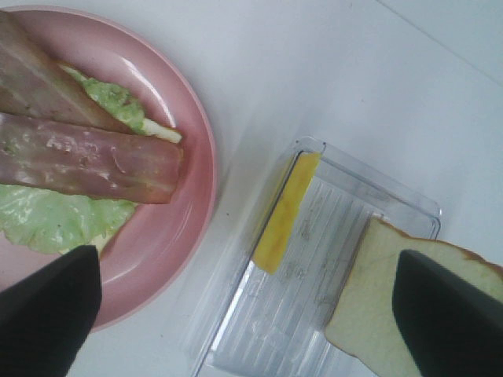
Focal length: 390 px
### Which way should the wrist camera pan, right or left, to push the bacon strip seen at (x=64, y=157) out of the image soonest?
right

### Which way, right or left, is the correct direction to pan the camera to centre the pink plate seen at (x=154, y=245)?
left

